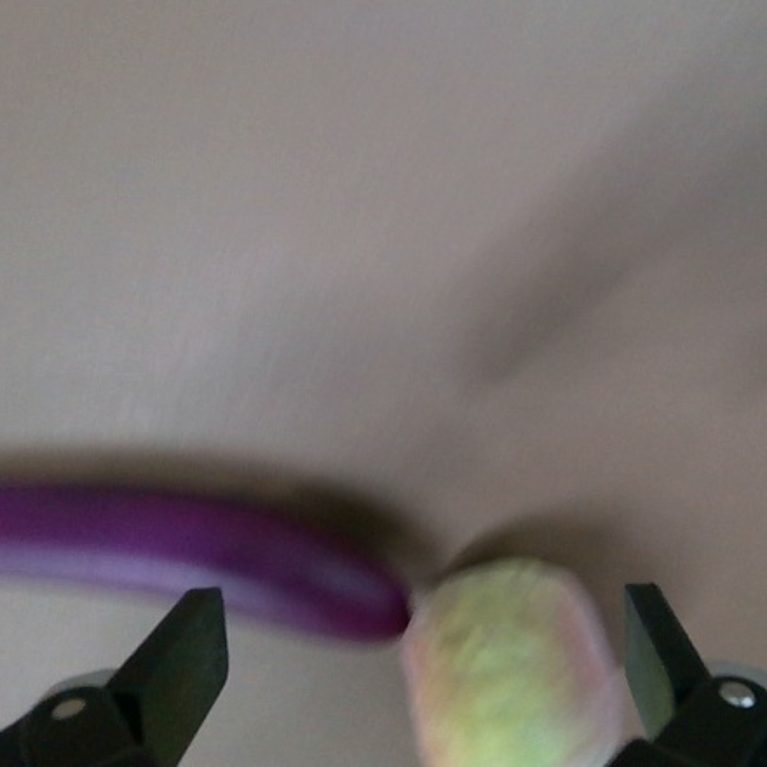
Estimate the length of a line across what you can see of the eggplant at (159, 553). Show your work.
Physical size: about 3.6 cm
Edges: (153, 593), (169, 493)
Size in the image = sqrt((169 - 153)^2 + (593 - 493)^2) = 101 px
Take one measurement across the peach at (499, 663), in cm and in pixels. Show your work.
Physical size: about 6.9 cm
Edges: (403, 663), (612, 663)
Size in the image = 612 - 403 = 209 px
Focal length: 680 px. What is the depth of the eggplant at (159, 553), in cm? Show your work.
Distance from the camera = focal length * physical size / size in the image = 680 * 3.6 / 101 = 24.2 cm
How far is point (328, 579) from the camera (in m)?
0.241
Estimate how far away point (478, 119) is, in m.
0.209
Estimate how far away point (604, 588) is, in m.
0.253
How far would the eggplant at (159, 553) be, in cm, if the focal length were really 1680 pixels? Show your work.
Distance from the camera = focal length * physical size / size in the image = 1680 * 3.6 / 101 = 59.9 cm
